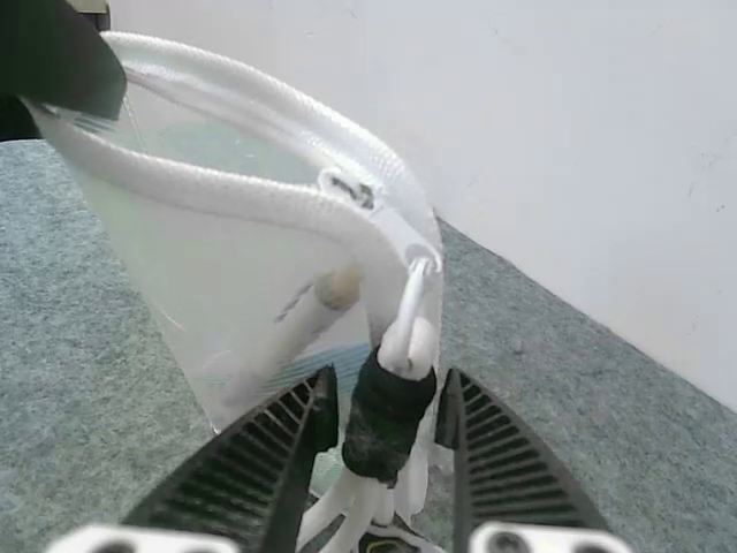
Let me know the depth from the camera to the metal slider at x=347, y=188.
Looking through the camera, the metal slider at x=347, y=188 is about 11 centimetres away.
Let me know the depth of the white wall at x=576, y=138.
Looking through the camera, the white wall at x=576, y=138 is about 42 centimetres away.
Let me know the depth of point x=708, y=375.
Looking through the camera, point x=708, y=375 is about 38 centimetres away.
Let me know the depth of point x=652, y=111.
Looking through the camera, point x=652, y=111 is about 38 centimetres away.
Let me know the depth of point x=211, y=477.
Looking through the camera, point x=211, y=477 is about 9 centimetres away.
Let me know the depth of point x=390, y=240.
Looking through the camera, point x=390, y=240 is about 11 centimetres away.
